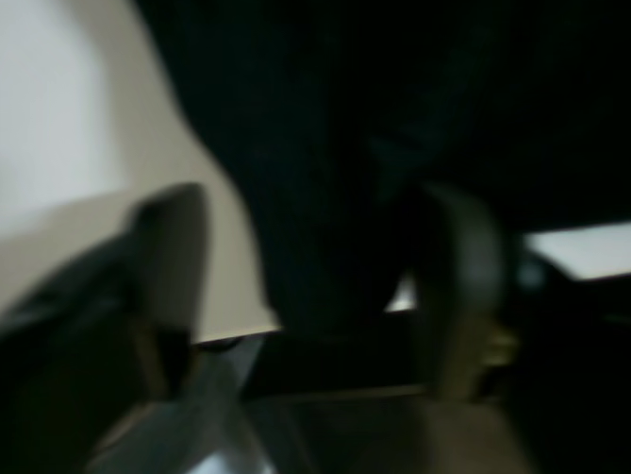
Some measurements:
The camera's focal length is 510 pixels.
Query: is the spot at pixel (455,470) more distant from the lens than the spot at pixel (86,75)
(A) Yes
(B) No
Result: (A)
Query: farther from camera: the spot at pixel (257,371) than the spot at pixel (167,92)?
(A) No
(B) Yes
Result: (B)
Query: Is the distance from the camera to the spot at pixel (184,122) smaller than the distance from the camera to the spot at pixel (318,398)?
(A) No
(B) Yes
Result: (B)
